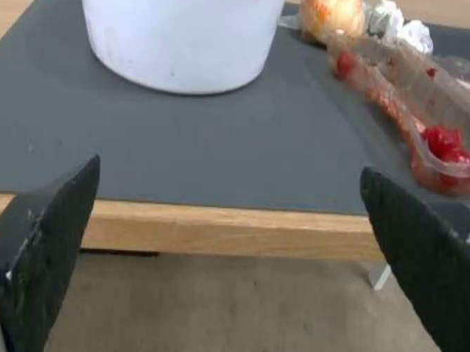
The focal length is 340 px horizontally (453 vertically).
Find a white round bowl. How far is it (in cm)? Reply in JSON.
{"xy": [182, 9], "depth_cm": 27.2}
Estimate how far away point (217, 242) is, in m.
0.236
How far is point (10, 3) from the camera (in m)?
0.421
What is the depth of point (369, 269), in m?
1.293
